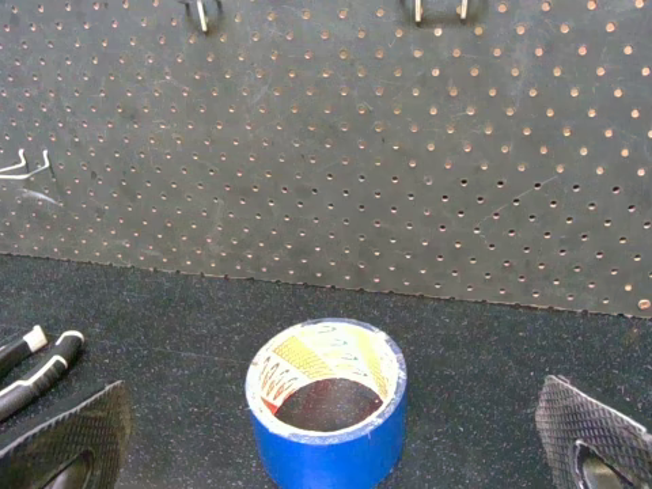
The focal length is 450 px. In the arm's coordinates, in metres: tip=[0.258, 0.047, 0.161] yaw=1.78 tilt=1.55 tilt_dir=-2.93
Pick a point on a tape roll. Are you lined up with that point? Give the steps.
Tape roll: at (326, 400)
Spot straight below the gripper: below the picture
Gap right in the picture ≈ -0.014 m
Gap up in the picture ≈ 0.133 m
Picture right, in the arm's axes = (cos(yaw), sin(yaw)) = (cos(1.78), sin(1.78)) = (-0.208, 0.978)
Picture up, in the arm's axes = (-sin(yaw), cos(yaw)) = (-0.978, -0.208)
Move = gap right × picture right + gap up × picture up = -0.014 × (-0.208, 0.978) + 0.133 × (-0.978, -0.208) = (-0.127, -0.041) m
Goal = tip + move = (0.258, 0.047) + (-0.127, -0.041) = (0.131, 0.006) m
Length of the move = √((-0.127)² + (-0.041)²) = 0.133 m
Lined up (within 0.02 m)? 0.133 ≥ 0.02, so no
